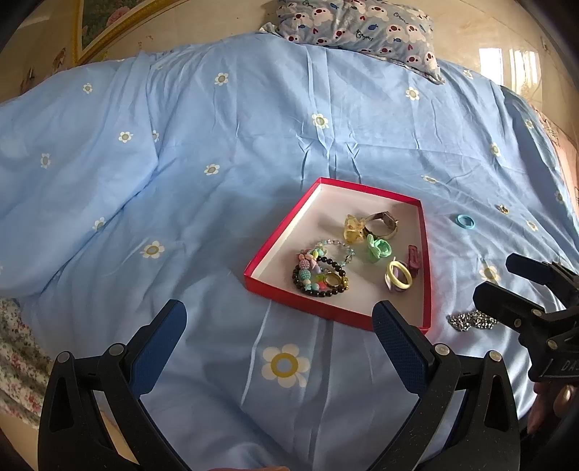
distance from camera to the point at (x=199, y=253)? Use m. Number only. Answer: 0.351
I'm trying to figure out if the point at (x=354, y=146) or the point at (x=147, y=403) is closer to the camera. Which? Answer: point at (x=147, y=403)
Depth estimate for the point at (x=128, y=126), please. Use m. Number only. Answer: 0.558
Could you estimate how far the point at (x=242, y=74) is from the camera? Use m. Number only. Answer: 0.517
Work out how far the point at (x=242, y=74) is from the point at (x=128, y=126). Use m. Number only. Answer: 0.417
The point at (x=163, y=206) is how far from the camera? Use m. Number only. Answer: 0.489
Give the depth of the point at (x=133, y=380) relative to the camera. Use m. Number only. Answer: 0.051
